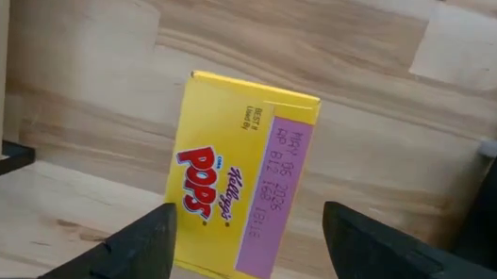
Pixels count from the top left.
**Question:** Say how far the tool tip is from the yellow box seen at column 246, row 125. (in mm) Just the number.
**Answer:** 32

